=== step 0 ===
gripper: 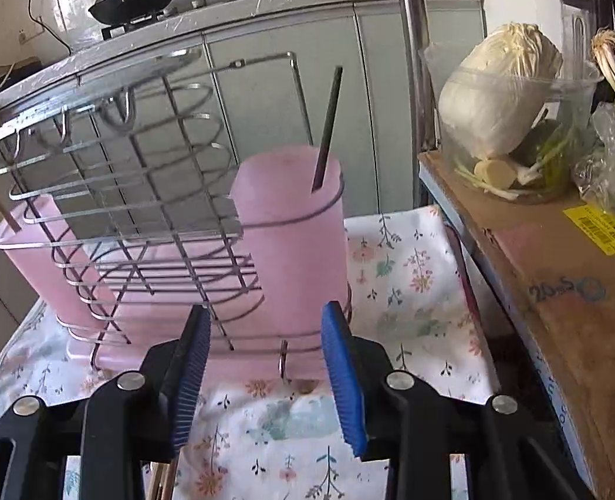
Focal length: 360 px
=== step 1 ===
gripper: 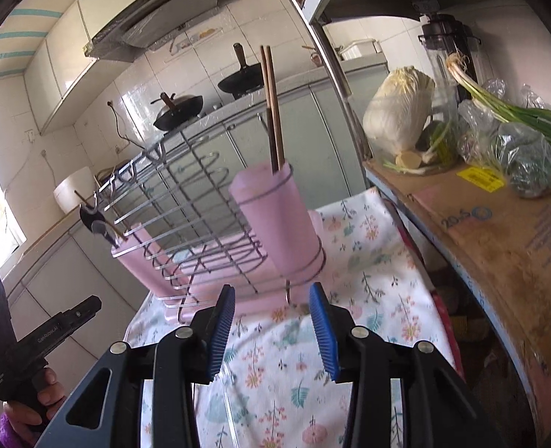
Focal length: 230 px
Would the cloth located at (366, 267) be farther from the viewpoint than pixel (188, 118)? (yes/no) No
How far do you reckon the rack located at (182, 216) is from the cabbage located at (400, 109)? 105.4 centimeters
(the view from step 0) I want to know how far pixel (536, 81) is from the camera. 29.5 centimeters
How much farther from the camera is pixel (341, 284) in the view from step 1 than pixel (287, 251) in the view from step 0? 7.5 centimeters
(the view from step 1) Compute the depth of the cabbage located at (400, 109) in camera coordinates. 30.2 centimeters
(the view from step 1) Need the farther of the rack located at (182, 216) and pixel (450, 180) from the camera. The rack located at (182, 216)
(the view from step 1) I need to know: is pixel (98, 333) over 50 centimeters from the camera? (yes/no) Yes
